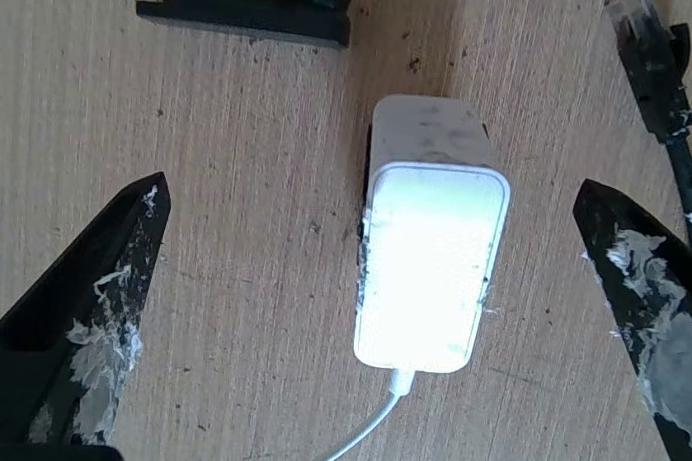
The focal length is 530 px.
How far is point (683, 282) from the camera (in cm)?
8.8
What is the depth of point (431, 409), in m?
0.191
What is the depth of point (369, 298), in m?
0.123
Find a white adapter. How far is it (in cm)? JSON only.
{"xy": [439, 196], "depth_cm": 10.8}
